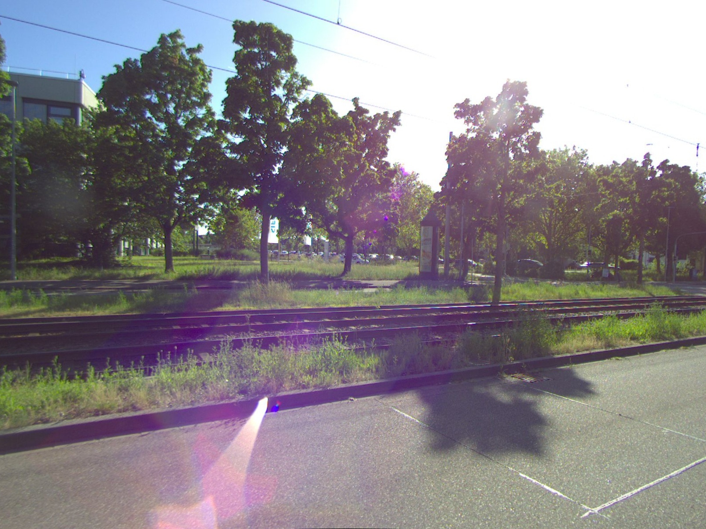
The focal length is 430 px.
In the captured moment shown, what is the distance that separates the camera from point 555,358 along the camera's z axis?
692cm

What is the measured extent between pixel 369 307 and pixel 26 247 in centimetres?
2953

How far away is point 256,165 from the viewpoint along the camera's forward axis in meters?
13.7

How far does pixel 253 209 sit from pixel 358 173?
158 inches

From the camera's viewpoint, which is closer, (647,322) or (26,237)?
(647,322)

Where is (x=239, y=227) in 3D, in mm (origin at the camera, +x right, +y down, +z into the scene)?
(-12728, -3945, 48615)

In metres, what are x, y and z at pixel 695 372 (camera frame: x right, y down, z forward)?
(5.01, 1.52, 6.36)

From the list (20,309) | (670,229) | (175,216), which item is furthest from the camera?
(670,229)

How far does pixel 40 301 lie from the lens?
11288mm

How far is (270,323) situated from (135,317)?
311 cm

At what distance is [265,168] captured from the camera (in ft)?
45.6

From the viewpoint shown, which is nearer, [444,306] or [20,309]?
[20,309]

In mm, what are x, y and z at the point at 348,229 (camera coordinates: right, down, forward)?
(-332, -2413, 31726)

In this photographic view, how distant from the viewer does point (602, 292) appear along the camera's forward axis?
72.0 ft

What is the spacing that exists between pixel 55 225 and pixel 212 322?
82.1 feet

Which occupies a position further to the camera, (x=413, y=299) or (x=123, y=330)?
(x=413, y=299)

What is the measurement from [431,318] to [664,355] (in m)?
6.00

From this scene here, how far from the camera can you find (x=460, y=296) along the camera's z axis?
17.1 metres

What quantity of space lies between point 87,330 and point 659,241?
217 feet

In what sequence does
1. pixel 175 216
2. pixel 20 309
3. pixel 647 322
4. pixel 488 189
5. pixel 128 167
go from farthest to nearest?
pixel 175 216, pixel 128 167, pixel 488 189, pixel 20 309, pixel 647 322

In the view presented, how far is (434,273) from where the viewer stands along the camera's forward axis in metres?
33.7

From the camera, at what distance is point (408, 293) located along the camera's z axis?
16.6m

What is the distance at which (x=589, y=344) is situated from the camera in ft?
25.6
